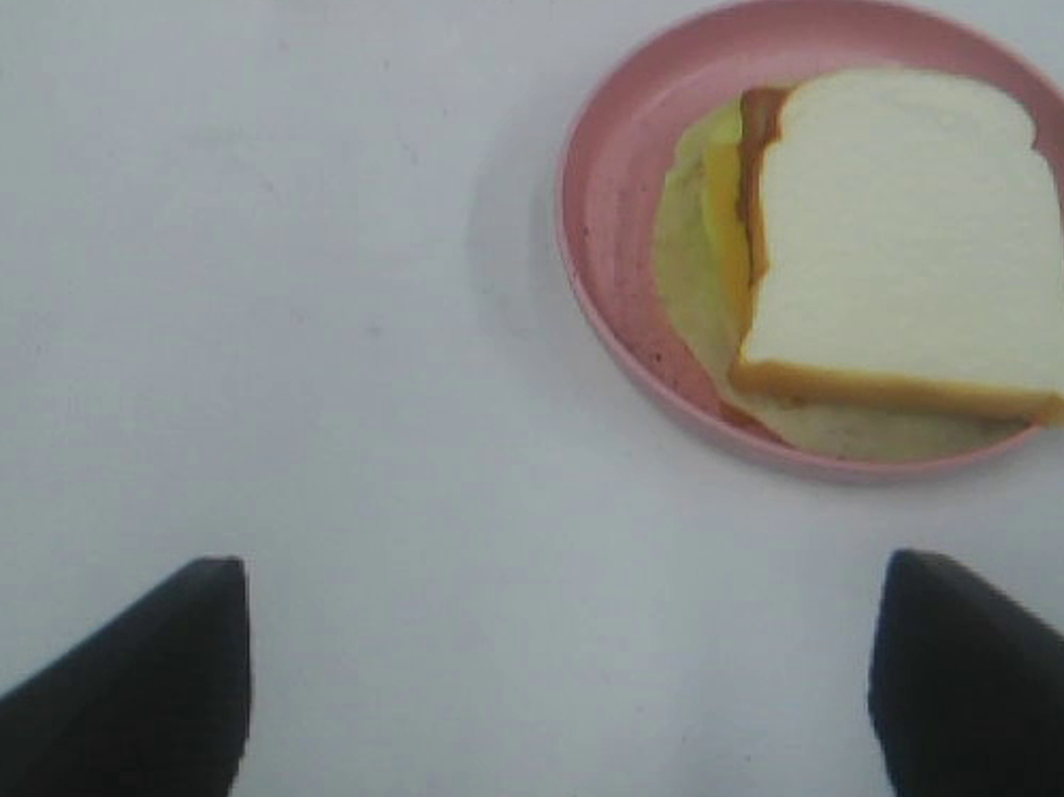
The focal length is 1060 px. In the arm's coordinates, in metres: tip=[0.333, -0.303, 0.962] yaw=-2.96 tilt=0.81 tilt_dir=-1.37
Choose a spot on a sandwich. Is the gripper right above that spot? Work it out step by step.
Sandwich: pixel (903, 248)
Where the gripper would land: (559, 778)
Gap right in the picture ≈ 0.115 m
Gap up in the picture ≈ 0.163 m
Picture right, in the arm's axes = (cos(yaw), sin(yaw)) = (cos(-2.96), sin(-2.96)) = (-0.984, -0.181)
Picture up, in the arm's axes = (-sin(yaw), cos(yaw)) = (0.181, -0.984)
Move = gap right * picture right + gap up * picture up = 0.115 * (-0.984, -0.181) + 0.163 * (0.181, -0.984) = (-0.084, -0.181) m
New position = tip + move = (0.333, -0.303) + (-0.084, -0.181) = (0.249, -0.484) m
Distance to move = sqrt((-0.084)^2 + (-0.181)^2) = 0.200 m
Lined up (within 0.02 m)? 0.200 >= 0.02, so no
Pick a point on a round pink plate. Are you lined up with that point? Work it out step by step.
Round pink plate: pixel (615, 182)
Where the gripper would land: (559, 778)
Gap right in the picture ≈ 0.023 m
Gap up in the picture ≈ 0.224 m
Picture right, in the arm's axes = (cos(yaw), sin(yaw)) = (cos(-2.96), sin(-2.96)) = (-0.984, -0.181)
Picture up, in the arm's axes = (-sin(yaw), cos(yaw)) = (0.181, -0.984)
Move = gap right * picture right + gap up * picture up = 0.023 * (-0.984, -0.181) + 0.224 * (0.181, -0.984) = (0.018, -0.225) m
New position = tip + move = (0.333, -0.303) + (0.018, -0.225) = (0.351, -0.528) m
Distance to move = sqrt(0.018^2 + (-0.225)^2) = 0.226 m
Lined up (within 0.02 m)? 0.226 >= 0.02, so no
